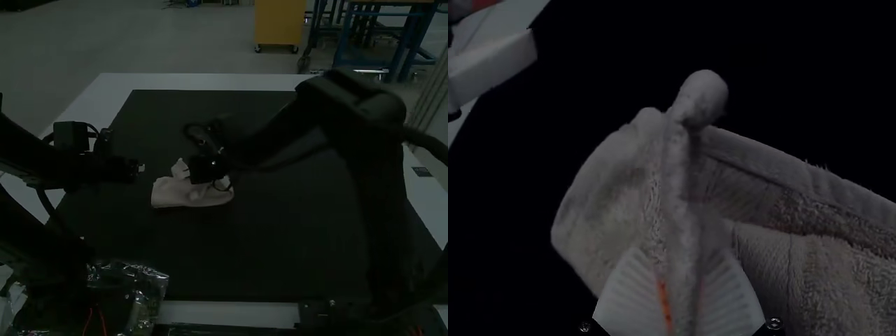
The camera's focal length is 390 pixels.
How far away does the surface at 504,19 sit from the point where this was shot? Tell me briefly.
Close to 454 mm.
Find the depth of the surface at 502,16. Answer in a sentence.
The depth is 470 mm.
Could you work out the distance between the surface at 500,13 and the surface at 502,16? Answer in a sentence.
It's about 14 mm.
